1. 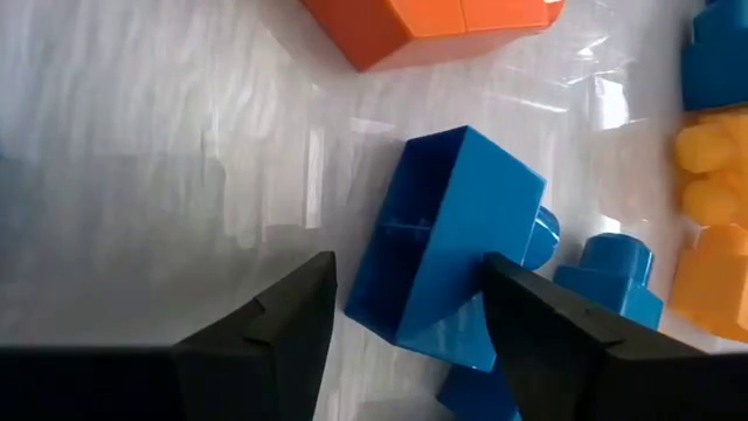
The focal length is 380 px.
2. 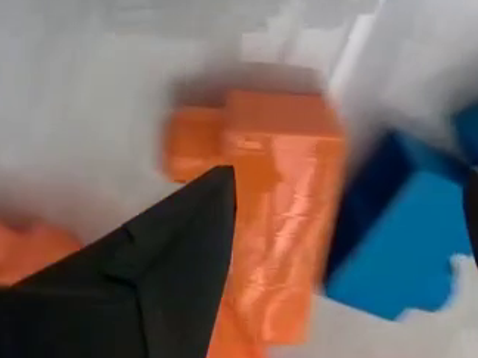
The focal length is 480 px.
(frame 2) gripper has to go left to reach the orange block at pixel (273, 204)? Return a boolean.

True

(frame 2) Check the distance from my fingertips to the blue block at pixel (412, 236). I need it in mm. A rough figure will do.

The fingertips are 77 mm from the blue block at pixel (412, 236).

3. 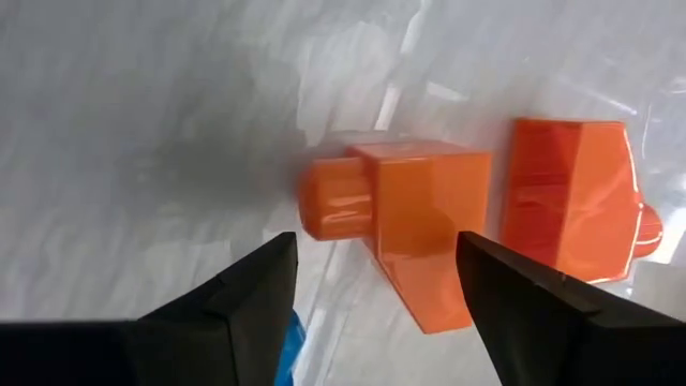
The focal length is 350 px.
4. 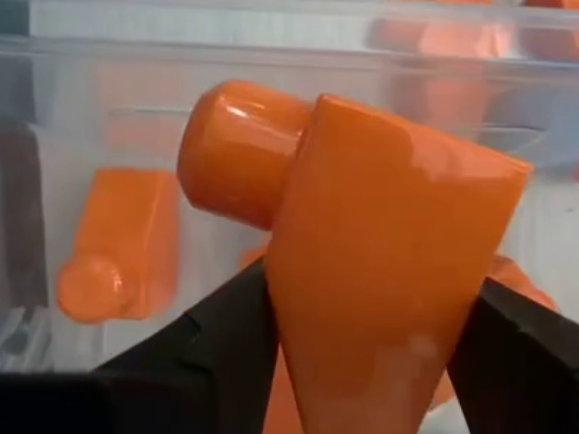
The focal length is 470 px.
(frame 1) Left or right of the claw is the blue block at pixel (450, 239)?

For the blue block at pixel (450, 239), it's right.

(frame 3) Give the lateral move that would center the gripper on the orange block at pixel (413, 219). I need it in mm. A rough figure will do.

Roughly 11 mm to the right for the orange block at pixel (413, 219).

